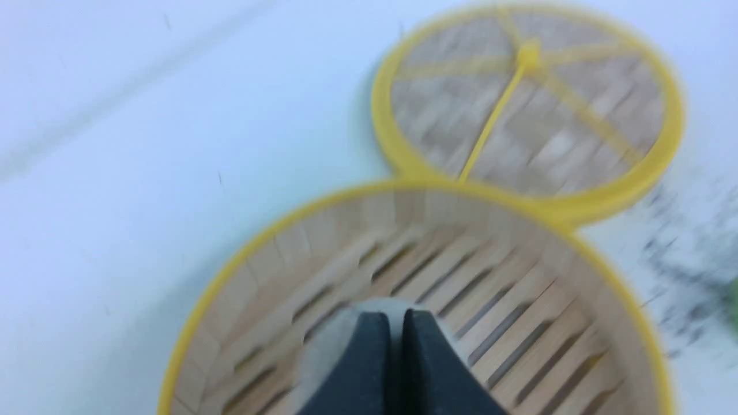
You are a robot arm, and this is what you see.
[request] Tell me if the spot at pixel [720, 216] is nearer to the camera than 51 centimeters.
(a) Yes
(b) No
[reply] a
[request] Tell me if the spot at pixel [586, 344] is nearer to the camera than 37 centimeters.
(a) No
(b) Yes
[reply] b
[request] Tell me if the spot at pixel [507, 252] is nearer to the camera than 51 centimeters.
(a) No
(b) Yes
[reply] b
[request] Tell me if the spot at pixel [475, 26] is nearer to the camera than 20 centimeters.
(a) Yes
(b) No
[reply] b
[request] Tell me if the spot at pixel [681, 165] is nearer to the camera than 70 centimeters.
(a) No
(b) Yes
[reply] b
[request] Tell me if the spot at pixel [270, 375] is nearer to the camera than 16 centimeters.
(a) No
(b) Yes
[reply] a
